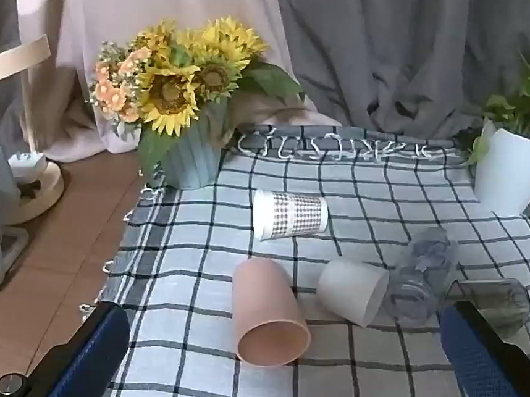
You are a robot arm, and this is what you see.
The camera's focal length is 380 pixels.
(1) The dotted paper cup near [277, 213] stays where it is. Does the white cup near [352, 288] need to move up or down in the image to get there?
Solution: up
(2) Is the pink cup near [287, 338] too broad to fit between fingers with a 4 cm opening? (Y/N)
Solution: Y
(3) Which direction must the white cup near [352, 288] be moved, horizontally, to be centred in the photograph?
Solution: left
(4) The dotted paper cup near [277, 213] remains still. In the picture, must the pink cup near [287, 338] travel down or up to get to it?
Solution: up
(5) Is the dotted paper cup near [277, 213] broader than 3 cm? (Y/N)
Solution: Y
